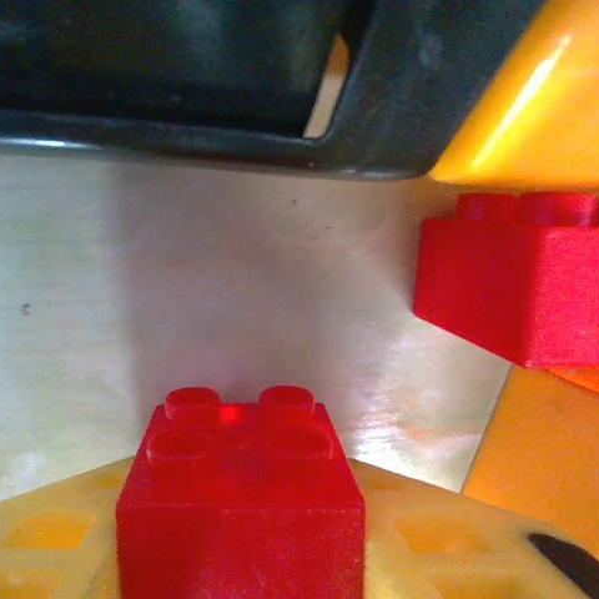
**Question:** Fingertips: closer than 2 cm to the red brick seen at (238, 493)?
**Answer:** no

